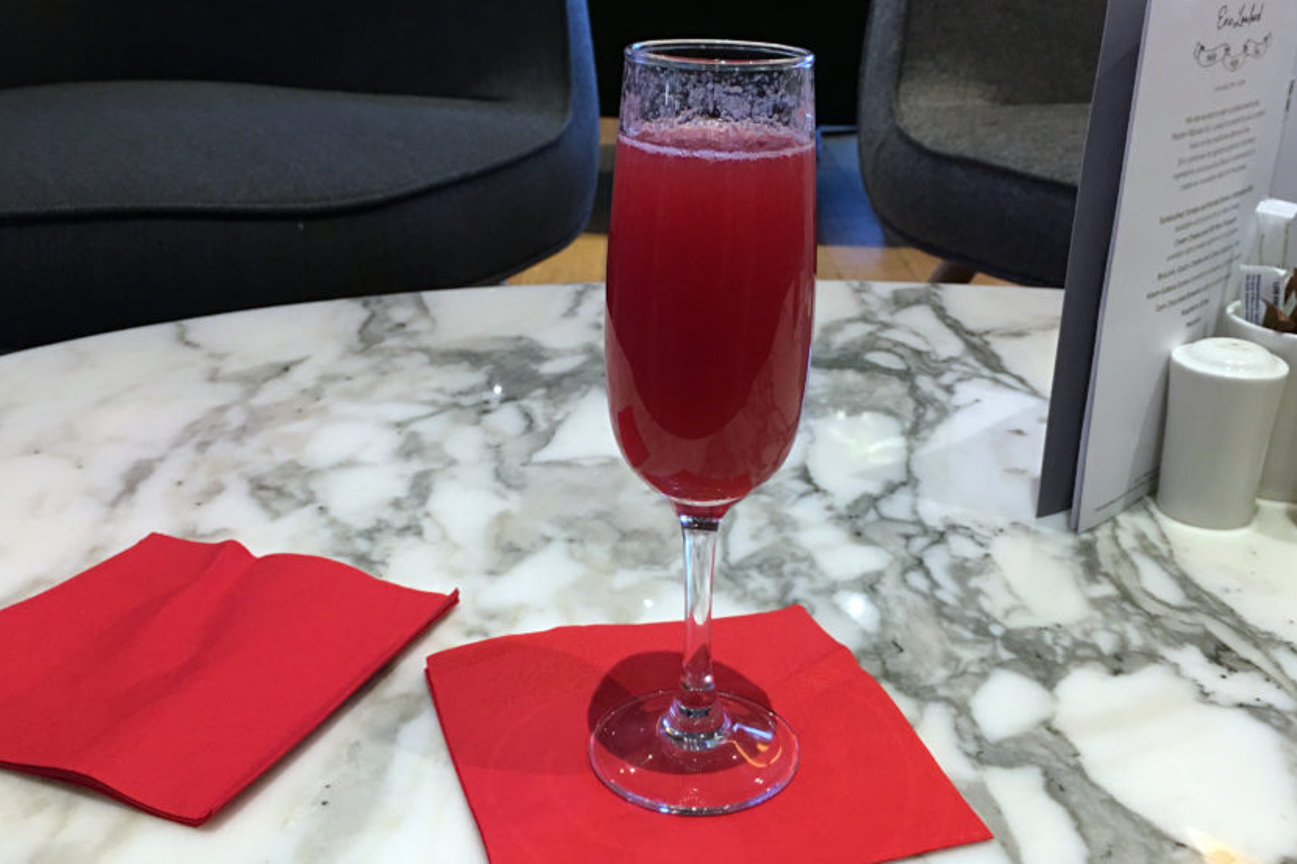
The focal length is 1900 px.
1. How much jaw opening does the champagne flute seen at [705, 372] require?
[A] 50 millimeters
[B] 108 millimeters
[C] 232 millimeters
[A]
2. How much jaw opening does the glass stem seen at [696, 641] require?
7 millimeters
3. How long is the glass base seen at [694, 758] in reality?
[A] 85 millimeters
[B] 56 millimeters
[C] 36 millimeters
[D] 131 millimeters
[B]
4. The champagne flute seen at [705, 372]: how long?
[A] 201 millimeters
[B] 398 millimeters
[A]
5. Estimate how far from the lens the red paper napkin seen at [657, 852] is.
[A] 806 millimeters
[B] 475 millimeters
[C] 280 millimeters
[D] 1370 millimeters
[B]
